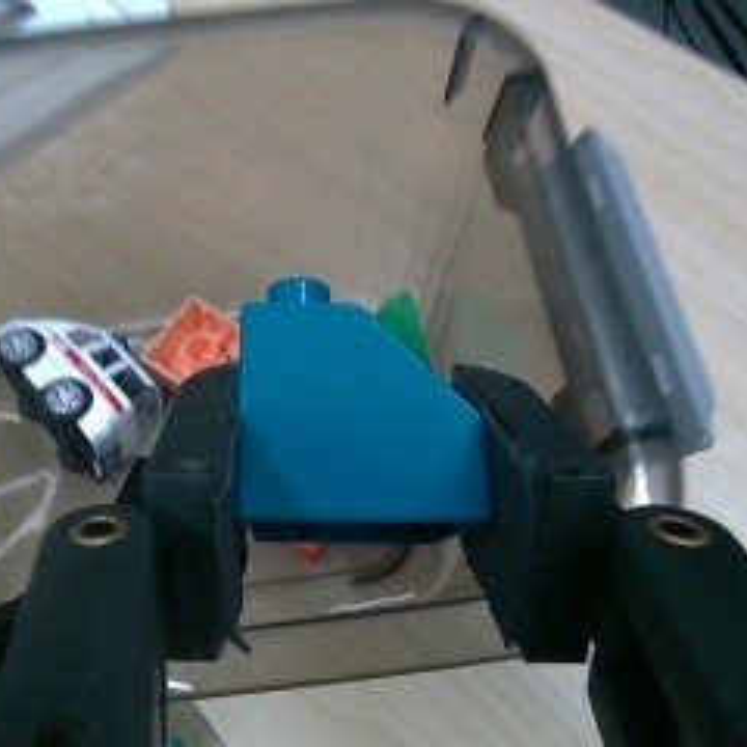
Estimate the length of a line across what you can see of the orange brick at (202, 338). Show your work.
Real size ≈ 3.5 cm
Endpoints: (164, 377), (230, 311)
Size in the image = √((230 - 164)² + (377 - 311)²) = 93 px
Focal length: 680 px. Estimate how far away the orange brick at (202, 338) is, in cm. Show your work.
Depth = focal length × real size / size in the image = 680 × 3.5 / 93 = 25.6 cm
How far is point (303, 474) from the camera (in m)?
0.09
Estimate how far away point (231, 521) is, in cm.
8.2
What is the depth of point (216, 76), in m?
0.35
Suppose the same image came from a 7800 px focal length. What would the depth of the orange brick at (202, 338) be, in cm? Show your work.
Depth = focal length × real size / size in the image = 7800 × 3.5 / 93 = 293.5 cm
